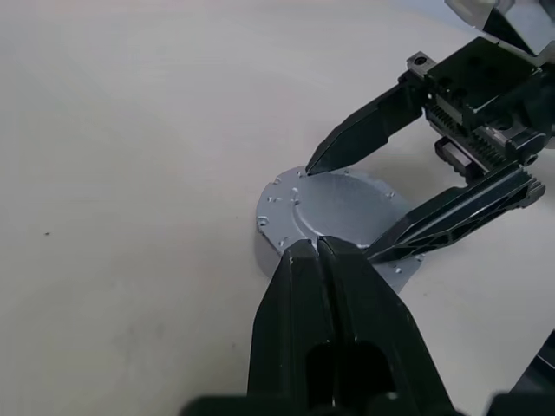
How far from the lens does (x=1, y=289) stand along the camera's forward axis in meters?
0.155

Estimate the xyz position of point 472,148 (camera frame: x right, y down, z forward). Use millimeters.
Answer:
(89, -29, 156)

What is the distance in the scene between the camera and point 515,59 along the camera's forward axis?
0.471ft

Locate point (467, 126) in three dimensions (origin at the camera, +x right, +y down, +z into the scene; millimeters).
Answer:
(84, -38, 150)

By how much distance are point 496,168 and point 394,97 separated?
0.067 meters

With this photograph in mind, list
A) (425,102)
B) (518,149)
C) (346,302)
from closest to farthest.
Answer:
(346,302)
(518,149)
(425,102)

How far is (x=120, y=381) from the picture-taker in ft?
0.450

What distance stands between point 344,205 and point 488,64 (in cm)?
9.2

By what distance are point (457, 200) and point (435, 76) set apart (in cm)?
6.3

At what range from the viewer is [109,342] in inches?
5.76

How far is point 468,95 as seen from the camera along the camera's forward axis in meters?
0.145

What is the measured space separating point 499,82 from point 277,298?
137 millimetres

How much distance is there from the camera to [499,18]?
0.357ft

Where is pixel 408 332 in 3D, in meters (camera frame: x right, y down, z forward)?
(0.024, 0.022, 0.063)

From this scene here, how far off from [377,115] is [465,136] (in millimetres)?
47

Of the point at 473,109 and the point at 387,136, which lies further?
the point at 387,136

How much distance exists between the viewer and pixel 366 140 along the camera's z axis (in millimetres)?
195

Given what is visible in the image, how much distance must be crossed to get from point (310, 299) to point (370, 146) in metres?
0.149

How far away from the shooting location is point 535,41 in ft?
0.373

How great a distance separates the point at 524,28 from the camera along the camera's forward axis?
0.109 m

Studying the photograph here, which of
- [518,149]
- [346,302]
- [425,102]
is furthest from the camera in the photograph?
[425,102]

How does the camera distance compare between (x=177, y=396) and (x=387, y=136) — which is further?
(x=387, y=136)
